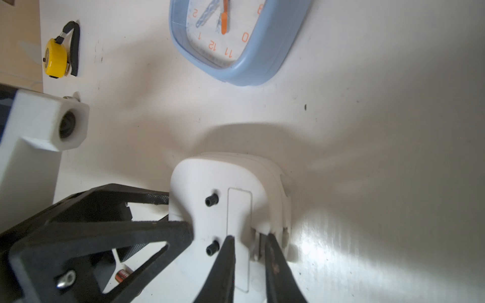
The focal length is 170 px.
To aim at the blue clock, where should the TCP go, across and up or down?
Left by 0.2 centimeters and up by 9.0 centimeters.

